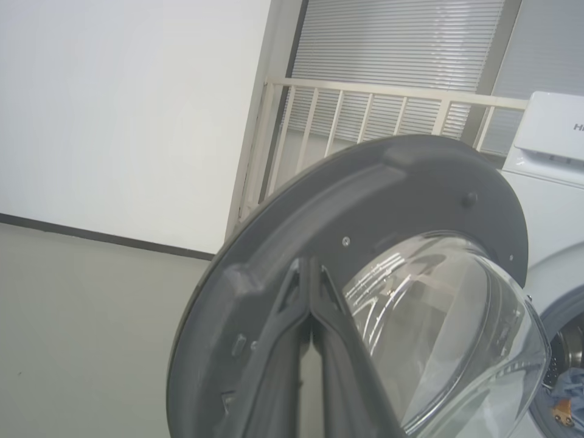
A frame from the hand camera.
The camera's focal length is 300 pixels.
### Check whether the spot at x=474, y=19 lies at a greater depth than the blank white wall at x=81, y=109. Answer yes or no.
No

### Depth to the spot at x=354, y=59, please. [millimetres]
Estimated at 1402 mm.

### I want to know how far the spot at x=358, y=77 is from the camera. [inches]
Depth: 55.4 in.

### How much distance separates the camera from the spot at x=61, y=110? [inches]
It's roughly 51.7 in from the lens.

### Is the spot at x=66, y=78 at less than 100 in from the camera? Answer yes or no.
Yes

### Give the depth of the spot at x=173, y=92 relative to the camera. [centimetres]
Its depth is about 131.6 cm.

